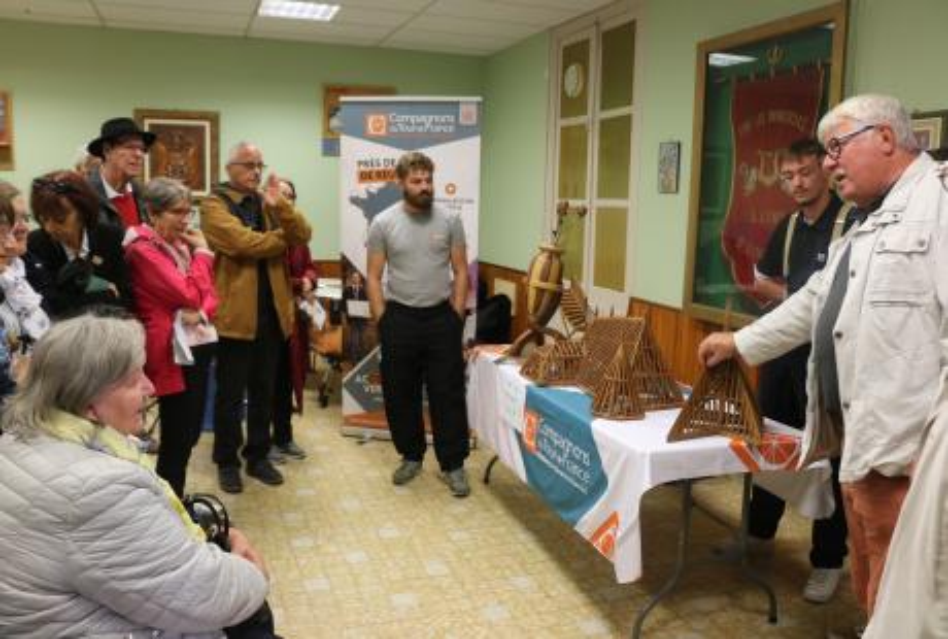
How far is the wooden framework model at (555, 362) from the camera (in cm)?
286.7
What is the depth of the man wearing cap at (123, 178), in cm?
278.9
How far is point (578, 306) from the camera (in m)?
2.92
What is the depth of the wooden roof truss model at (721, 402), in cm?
227.3
